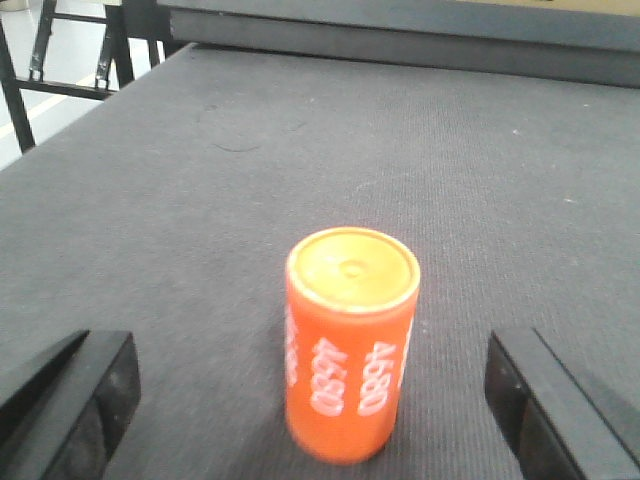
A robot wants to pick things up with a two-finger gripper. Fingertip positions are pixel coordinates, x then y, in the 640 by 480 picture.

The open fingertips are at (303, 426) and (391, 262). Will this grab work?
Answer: Yes

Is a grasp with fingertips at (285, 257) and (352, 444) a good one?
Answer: Yes

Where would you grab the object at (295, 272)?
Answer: [[255, 313], [436, 343]]

